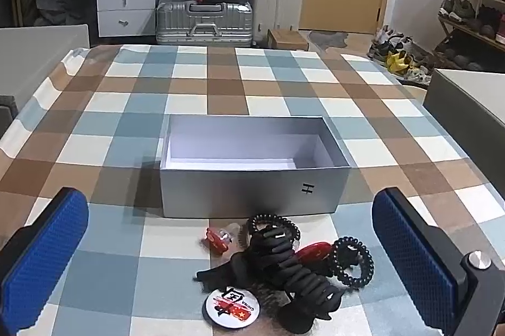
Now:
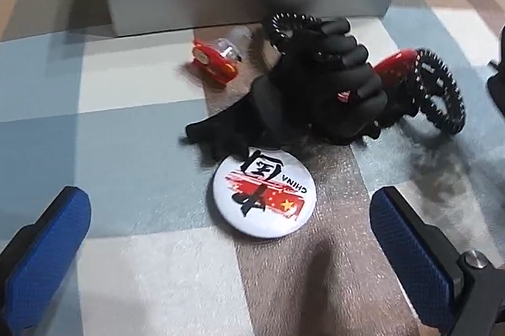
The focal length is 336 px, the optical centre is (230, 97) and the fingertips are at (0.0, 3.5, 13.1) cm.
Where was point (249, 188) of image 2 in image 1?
[223, 305]
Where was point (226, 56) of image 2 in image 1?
[223, 239]
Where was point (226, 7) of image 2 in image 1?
[229, 209]
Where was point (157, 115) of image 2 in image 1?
[183, 264]
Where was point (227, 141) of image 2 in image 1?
[216, 282]
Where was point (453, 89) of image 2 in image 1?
[368, 260]
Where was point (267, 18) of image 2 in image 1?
[252, 217]
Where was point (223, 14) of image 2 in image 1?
[227, 212]
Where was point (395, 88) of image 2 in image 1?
[321, 260]
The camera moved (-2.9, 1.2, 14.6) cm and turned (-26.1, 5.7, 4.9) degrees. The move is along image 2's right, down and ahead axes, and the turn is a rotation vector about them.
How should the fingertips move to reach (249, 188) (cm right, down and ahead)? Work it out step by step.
Match in image 1: (223, 305)
Lens distortion: too large to triangulate
Depth ≈ 12.8 cm
Right of the camera ≈ 0.8 cm
Down from the camera ≈ 3.6 cm
From the fingertips = (right, down, depth) − fingertips = (0.8, 3.6, 12.8) − (0.0, 3.5, 13.1) = (0.8, 0.1, -0.3) cm
If I closed now, would that point be between the fingertips? yes
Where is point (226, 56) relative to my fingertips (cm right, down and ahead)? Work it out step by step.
Match in image 1: (223, 239)
Lens distortion: small
With the camera's turn undone = (223, 239) rotated by (26.1, -5.7, -4.9) degrees = (196, 80)
Disparity in x = 196 − 226 = -30 px
Pixels from centre = 196 − 230 = -34 px
Depth = (focal length × move right − pixels from centre × move ahead) / disparity = (336 × (-2.9) − (-34) × 14.6) / (-30) = (-974.4 − (-496.4)) / (-30) = -478 / (-30) = 15.9 cm
Right of the camera = (x − centre x) × depth / focal length = (226 − 230) × 15.9 / 336 = -0.2 cm
Down from the camera = (y − centre y) × depth / focal length = (56 − 97) × 15.9 / 336 = -1.9 cm
From the fingertips = (right, down, depth) − fingertips = (-0.2, -1.9, 15.9) − (0.0, 3.5, 13.1) = (-0.2, -5.4, 2.8) cm
If I closed now, would that point be between the fingertips? no
